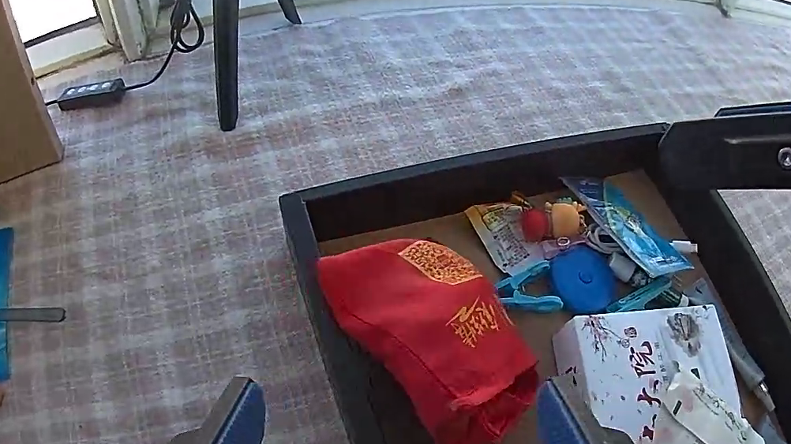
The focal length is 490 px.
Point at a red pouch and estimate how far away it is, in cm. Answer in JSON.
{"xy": [411, 302], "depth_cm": 23.1}
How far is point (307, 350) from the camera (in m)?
0.275
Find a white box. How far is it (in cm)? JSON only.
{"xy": [622, 359], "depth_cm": 25.3}
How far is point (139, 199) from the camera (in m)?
0.308
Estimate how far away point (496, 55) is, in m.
0.434
